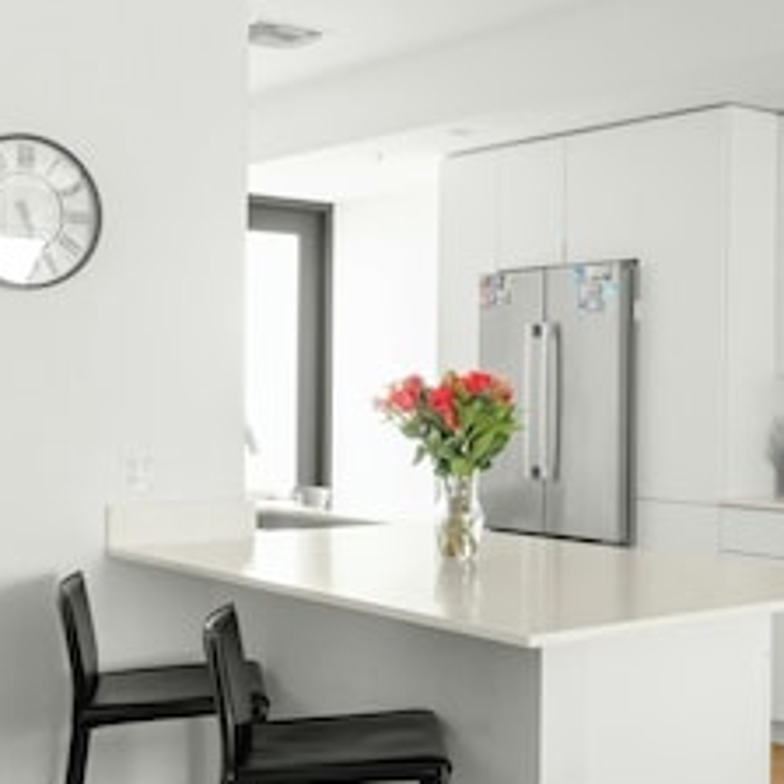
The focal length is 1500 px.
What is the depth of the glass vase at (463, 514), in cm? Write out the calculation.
Opposite edges: (463, 474), (459, 563)
Real size ≈ 20.5 cm
Size in pixels = √((463 - 459)² + (563 - 474)²) = 89 px
Depth = focal length · real size / size in pixels = 1500 · 20.5 / 89 = 345.5 cm
